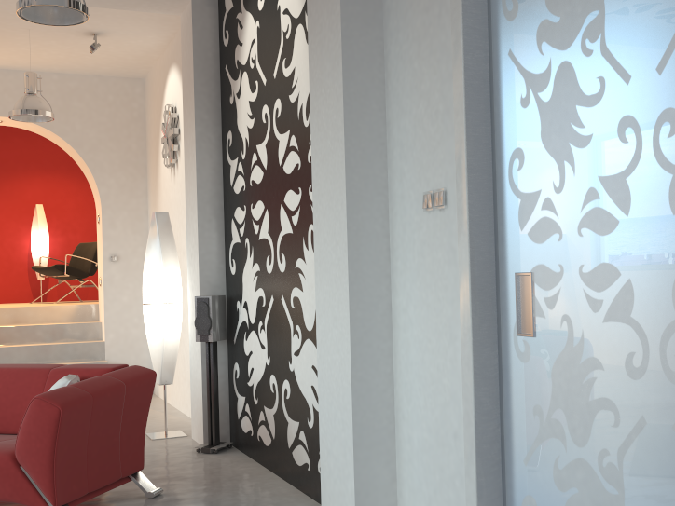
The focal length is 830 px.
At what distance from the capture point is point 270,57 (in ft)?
16.6

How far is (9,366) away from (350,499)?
2553 millimetres

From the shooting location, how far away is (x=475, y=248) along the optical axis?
9.68 ft

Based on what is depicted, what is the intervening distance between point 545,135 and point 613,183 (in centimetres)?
37

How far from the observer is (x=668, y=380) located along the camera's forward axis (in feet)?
7.25

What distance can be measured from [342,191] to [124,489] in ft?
8.13

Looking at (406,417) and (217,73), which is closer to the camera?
(406,417)

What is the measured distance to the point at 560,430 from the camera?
2.64 m

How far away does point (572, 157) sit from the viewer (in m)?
2.57

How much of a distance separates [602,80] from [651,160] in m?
0.32

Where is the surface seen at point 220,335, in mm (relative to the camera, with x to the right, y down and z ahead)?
(-838, 589, 5928)

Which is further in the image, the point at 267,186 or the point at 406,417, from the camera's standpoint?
the point at 267,186

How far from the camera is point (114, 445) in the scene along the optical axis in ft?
14.7

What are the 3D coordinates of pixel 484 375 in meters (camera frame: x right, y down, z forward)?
(0.53, 0.44, 2.94)

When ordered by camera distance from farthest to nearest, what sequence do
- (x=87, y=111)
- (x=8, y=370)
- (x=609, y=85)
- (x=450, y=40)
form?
(x=87, y=111) → (x=8, y=370) → (x=450, y=40) → (x=609, y=85)

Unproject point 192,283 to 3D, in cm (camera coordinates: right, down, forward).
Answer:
(-110, 23, 630)

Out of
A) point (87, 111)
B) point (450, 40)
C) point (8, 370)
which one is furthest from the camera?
point (87, 111)

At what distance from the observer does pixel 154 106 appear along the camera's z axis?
8762mm

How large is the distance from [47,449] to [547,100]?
2859 millimetres

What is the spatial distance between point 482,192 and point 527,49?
51cm

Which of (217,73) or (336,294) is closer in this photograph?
(336,294)

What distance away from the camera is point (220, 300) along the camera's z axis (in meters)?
5.95

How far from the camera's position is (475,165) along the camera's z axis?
2.96 metres
